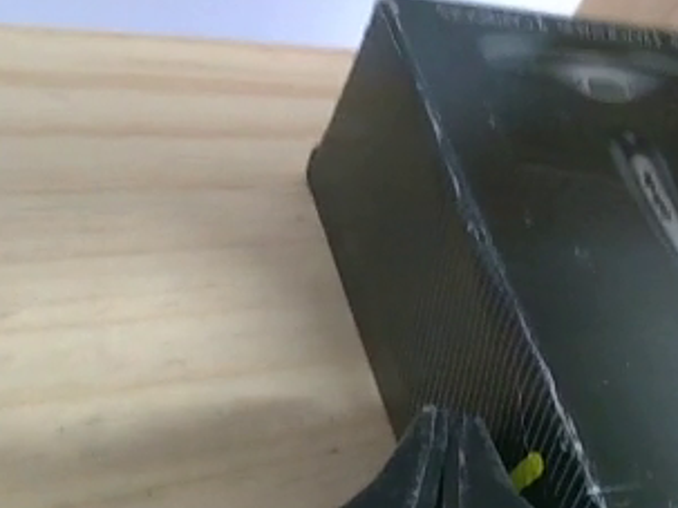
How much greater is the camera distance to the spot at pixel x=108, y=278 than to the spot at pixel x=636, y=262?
around 2.5 cm

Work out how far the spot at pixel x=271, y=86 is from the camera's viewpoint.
around 23.1 cm

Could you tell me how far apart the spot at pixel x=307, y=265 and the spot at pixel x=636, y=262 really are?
around 7.5 cm

